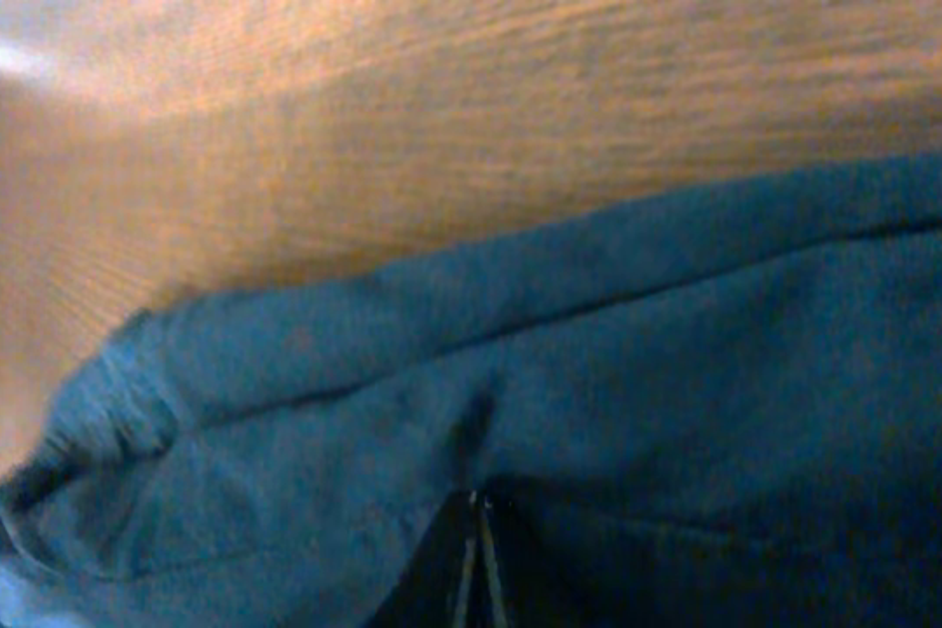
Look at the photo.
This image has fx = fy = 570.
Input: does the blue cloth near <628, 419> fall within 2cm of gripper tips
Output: no
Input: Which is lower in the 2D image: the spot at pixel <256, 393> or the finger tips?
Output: the finger tips
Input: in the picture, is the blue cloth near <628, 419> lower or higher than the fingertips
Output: higher
